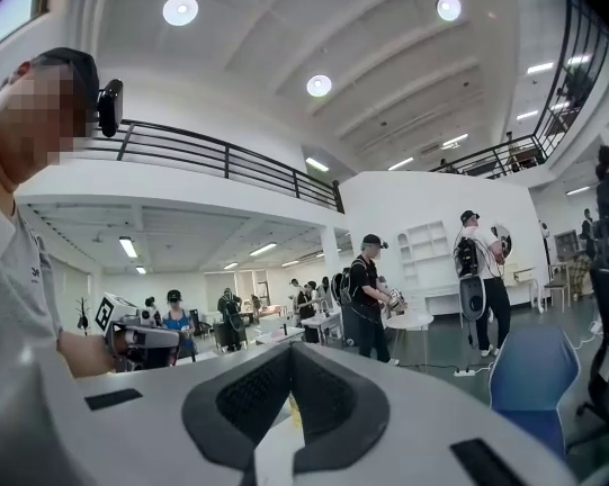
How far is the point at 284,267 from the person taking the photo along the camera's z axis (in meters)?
6.87

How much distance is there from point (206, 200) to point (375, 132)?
6.40 meters

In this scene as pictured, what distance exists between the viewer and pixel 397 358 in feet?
5.93

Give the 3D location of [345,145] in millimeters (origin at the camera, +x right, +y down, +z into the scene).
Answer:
(1520, -3611, 5887)

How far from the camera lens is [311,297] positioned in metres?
3.28

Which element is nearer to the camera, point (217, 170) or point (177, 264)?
point (217, 170)

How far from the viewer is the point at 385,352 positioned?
5.656ft

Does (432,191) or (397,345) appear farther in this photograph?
(432,191)

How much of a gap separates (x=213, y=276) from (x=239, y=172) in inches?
195.21

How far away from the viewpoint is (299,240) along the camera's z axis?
4944 millimetres

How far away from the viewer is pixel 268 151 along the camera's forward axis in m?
3.32

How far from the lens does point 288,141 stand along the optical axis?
382.6 cm

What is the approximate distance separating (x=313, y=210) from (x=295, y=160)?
1484mm

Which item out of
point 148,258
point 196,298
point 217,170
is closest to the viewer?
point 217,170

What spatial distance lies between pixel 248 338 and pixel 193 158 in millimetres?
5054

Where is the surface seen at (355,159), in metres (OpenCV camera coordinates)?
(1.957, -3.231, 6.188)

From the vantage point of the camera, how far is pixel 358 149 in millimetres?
6382

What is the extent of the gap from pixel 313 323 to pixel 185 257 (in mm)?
3984

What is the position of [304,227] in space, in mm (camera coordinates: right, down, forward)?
(3, -363, 4056)

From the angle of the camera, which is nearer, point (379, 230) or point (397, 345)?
point (397, 345)

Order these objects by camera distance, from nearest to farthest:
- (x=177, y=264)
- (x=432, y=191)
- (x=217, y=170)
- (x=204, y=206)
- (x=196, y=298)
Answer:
(x=204, y=206) → (x=217, y=170) → (x=432, y=191) → (x=177, y=264) → (x=196, y=298)

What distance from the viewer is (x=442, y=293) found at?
231.8cm

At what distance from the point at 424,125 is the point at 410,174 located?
4.21 m
